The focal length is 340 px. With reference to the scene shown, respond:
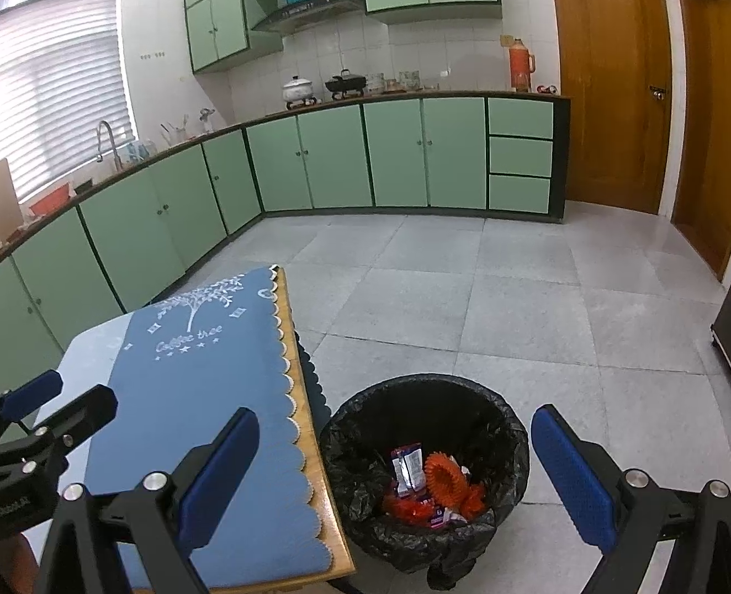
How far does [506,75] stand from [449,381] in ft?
7.226

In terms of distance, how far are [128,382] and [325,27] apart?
271.6 centimetres

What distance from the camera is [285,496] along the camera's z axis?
0.898ft

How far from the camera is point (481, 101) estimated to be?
5.092ft

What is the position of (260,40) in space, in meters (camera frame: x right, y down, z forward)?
(-0.840, -1.933, 1.928)

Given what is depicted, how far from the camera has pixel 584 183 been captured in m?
1.992

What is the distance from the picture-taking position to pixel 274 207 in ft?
8.136

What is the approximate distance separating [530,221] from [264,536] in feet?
6.745

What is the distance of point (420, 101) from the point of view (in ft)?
5.512

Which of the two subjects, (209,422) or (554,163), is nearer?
(209,422)

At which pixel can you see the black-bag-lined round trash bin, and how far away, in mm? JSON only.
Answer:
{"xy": [429, 537], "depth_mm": 379}

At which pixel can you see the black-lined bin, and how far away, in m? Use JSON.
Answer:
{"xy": [510, 433], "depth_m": 0.496}

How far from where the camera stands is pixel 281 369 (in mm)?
428

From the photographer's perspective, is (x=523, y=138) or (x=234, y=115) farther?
(x=234, y=115)

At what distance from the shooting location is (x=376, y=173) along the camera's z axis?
203.9 cm

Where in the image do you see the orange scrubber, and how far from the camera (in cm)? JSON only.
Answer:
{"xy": [445, 478], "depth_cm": 58.1}

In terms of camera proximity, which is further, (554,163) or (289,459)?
(554,163)

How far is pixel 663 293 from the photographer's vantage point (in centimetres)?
111.4

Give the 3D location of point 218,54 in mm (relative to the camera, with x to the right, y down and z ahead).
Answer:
(-1186, -1881, 1948)

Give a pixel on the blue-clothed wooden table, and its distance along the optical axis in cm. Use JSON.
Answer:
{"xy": [201, 393], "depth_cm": 39.9}

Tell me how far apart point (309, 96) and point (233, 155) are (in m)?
0.689
